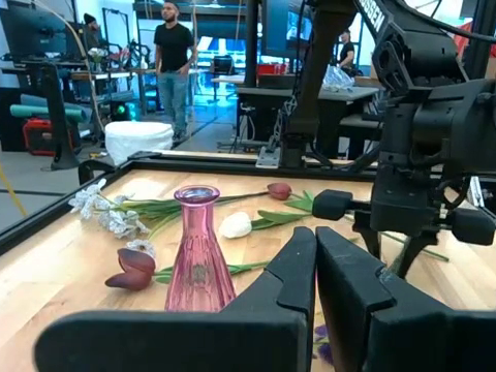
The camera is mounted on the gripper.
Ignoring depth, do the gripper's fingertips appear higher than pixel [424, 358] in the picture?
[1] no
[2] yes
2

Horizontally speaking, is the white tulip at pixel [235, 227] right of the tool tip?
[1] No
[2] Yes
1

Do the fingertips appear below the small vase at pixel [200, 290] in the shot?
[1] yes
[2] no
2

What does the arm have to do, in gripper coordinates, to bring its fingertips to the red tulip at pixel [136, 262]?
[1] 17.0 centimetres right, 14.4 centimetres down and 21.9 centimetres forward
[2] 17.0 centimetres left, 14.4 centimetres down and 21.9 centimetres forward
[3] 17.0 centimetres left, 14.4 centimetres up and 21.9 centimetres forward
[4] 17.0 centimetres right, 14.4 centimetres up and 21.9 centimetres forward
2

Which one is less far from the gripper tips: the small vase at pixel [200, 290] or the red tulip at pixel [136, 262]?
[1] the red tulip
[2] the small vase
2

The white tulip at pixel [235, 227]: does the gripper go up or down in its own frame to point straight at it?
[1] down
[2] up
1

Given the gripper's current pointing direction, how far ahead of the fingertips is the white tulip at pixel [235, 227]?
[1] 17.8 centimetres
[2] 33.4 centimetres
2

